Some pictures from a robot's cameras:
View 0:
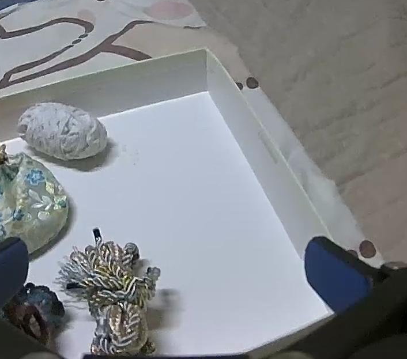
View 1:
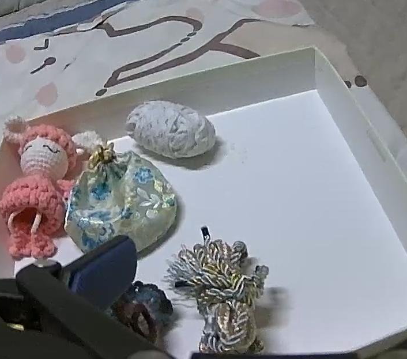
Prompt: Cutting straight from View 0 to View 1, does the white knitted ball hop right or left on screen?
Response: right

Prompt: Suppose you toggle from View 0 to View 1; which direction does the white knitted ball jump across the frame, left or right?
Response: right

